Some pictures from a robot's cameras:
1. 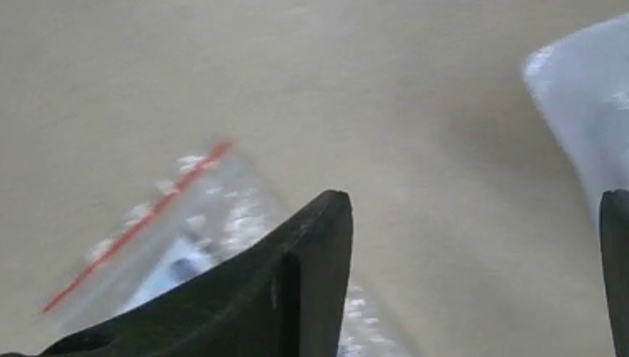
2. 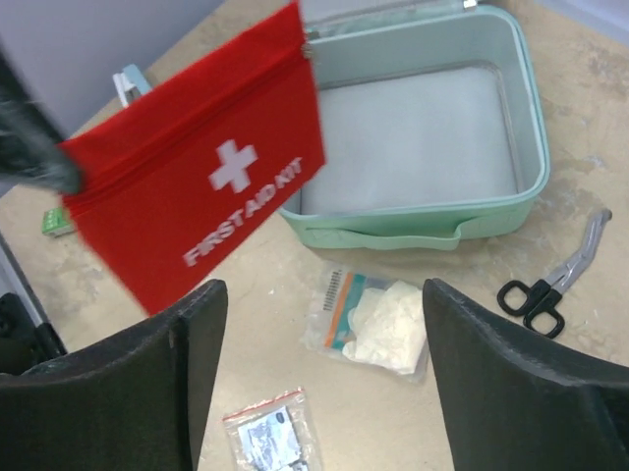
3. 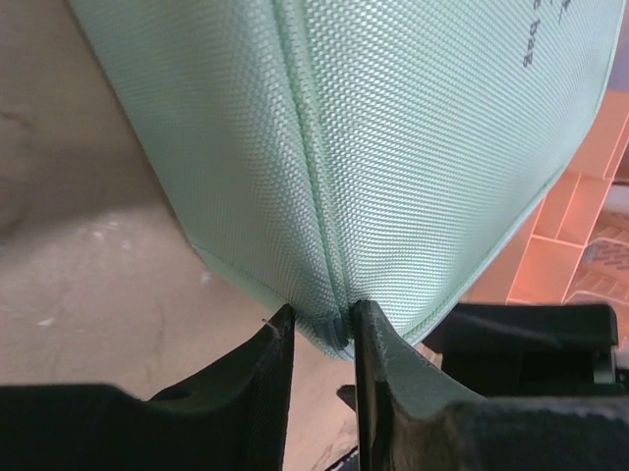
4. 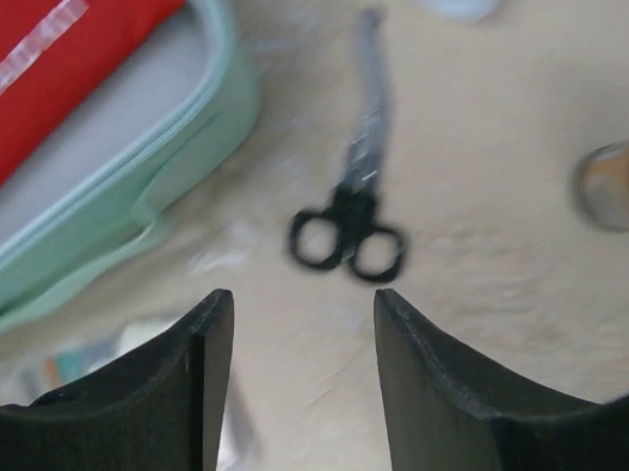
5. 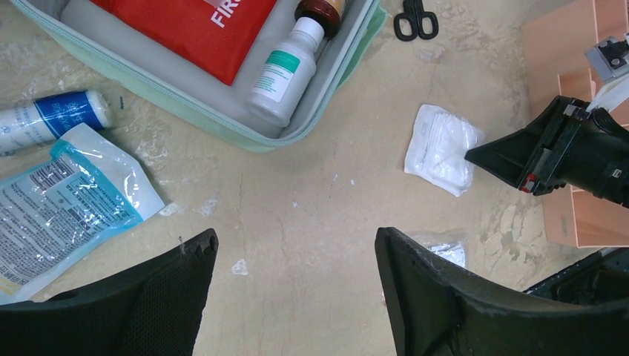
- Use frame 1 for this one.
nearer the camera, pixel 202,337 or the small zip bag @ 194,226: pixel 202,337
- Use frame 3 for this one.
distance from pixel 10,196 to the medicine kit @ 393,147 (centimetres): 11.9
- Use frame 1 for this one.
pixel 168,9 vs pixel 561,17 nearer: pixel 561,17
